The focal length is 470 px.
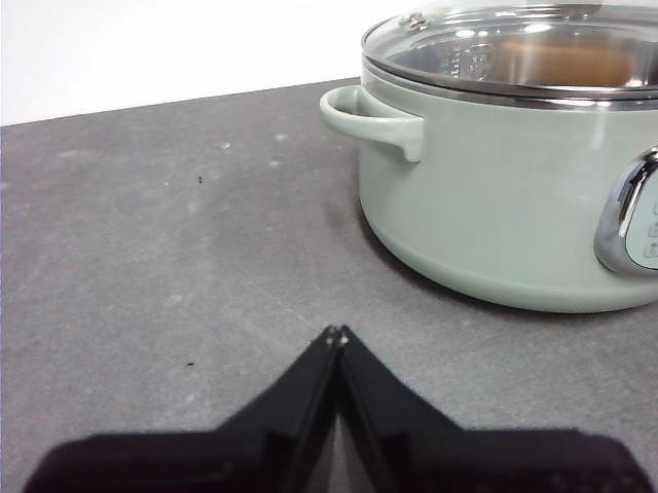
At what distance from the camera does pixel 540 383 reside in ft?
0.80

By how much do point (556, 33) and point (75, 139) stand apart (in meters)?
0.54

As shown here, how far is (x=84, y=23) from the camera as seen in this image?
0.61 metres

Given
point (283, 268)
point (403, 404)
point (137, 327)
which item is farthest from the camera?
point (283, 268)

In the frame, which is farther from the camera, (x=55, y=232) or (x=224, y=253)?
(x=55, y=232)

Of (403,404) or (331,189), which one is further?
(331,189)

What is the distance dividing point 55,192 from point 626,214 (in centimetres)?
48.2

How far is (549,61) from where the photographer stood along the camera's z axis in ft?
1.24

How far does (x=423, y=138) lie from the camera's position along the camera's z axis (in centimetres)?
24.1

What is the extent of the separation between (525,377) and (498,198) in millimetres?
97

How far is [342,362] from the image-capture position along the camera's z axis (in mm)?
107

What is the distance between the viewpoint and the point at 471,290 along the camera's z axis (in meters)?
0.27

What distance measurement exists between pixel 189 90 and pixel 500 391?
0.63 meters

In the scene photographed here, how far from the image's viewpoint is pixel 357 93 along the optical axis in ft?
0.94

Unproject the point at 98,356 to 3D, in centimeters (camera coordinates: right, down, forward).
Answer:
(-14.3, 6.6, 28.1)

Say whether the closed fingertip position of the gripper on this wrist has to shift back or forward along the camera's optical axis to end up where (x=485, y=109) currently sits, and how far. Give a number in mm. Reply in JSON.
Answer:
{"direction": "forward", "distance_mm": 81}

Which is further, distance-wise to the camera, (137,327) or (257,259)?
(257,259)

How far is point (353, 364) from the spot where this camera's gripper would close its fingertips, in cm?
2.8

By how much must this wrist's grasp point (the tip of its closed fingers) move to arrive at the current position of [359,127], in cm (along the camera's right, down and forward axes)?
(1.2, -8.8, 10.7)

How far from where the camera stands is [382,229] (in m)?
0.31

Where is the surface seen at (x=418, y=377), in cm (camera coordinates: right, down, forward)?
(4.5, 7.1, 25.4)

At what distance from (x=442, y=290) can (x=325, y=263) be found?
87 millimetres

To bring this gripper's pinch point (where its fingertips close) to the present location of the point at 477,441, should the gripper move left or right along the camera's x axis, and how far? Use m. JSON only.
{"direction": "right", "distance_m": 0.017}

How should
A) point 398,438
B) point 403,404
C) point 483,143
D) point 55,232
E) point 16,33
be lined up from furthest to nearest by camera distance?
point 16,33 → point 55,232 → point 483,143 → point 403,404 → point 398,438

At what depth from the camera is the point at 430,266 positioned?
281mm

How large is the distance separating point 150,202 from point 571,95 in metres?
0.36

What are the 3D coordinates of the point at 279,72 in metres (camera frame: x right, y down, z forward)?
(-0.088, -0.268, 0.717)
